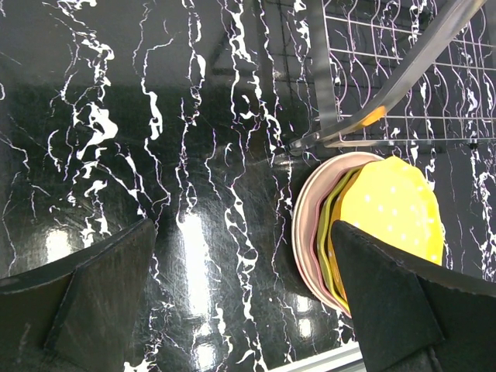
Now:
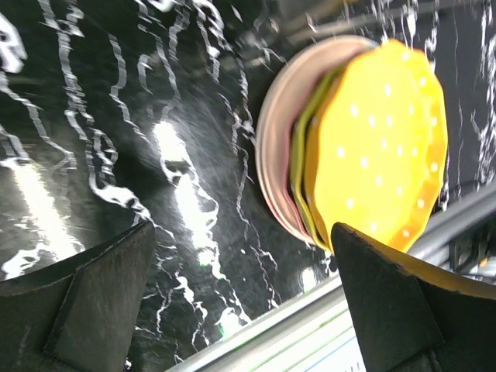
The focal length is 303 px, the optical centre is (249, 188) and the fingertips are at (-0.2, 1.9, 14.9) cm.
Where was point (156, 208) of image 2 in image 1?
[213, 245]
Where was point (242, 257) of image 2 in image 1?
[269, 305]
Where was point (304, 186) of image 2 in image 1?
[327, 244]
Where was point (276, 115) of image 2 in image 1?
[310, 194]
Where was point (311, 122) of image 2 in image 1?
[336, 199]
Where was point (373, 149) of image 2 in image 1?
[381, 229]
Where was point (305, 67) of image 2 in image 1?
[334, 166]
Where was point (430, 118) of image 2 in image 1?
[428, 218]
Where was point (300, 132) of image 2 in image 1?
[327, 204]
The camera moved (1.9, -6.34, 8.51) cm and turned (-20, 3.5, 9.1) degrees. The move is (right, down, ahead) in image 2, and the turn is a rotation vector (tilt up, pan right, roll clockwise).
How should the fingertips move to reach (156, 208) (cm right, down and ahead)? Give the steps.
In image 1: (213, 245)
Lens distortion: small
With the camera's turn undone = (213, 245) rotated by (20, -3.5, -9.1) degrees = (195, 145)
Parallax in y = 145 - 208 = -63 px
Pixels from centre = 145 - 188 = -43 px
Depth = (focal length × move down - pixels from centre × move ahead) / parallax = (303 × (-6.34) - (-43) × 8.51) / (-63) = (-1921.02 - (-365.93)) / (-63) = -1555.09 / (-63) = 24.7 cm
Right of the camera = (x - centre x) × depth / focal length = (156 - 249) × 24.7 / 303 = -7.6 cm
Down from the camera = (y - centre y) × depth / focal length = (208 - 188) × 24.7 / 303 = 1.6 cm
From the fingertips = (right, down, depth) - fingertips = (-7.6, 1.6, 24.7) - (-0.2, 1.9, 14.9) = (-7.4, -0.3, 9.8) cm
Would closing now pinch that exact spot? no
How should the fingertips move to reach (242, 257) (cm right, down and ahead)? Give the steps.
In image 1: (269, 305)
Lens distortion: small
With the camera's turn undone = (269, 305) rotated by (20, -3.5, -9.1) degrees = (259, 191)
Parallax in y = 191 - 257 = -66 px
Pixels from centre = 191 - 188 = 3 px
Depth = (focal length × move down - pixels from centre × move ahead) / parallax = (303 × (-6.34) - 3 × 8.51) / (-66) = (-1921.02 - 25.53) / (-66) = -1946.55 / (-66) = 29.5 cm
Right of the camera = (x - centre x) × depth / focal length = (242 - 249) × 29.5 / 303 = -0.7 cm
Down from the camera = (y - centre y) × depth / focal length = (257 - 188) × 29.5 / 303 = 6.7 cm
From the fingertips = (right, down, depth) - fingertips = (-0.7, 6.7, 29.5) - (-0.2, 1.9, 14.9) = (-0.5, 4.8, 14.6) cm
Would closing now pinch that exact spot? no
